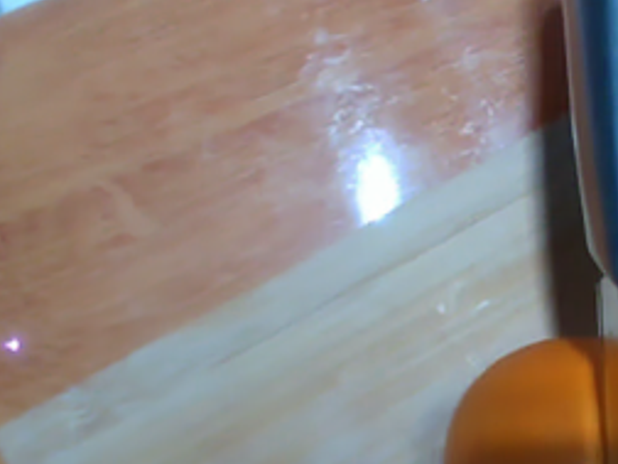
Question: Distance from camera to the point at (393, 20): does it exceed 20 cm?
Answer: yep

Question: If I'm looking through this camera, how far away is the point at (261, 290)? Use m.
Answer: 0.357 m, roughly.

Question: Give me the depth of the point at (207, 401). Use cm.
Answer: Roughly 35.5 cm.

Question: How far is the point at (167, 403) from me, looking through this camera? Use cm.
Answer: Somewhere near 35.6 cm.

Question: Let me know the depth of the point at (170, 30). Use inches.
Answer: The camera is 15.2 in from the point at (170, 30).

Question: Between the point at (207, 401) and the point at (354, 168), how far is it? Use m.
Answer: 0.090 m

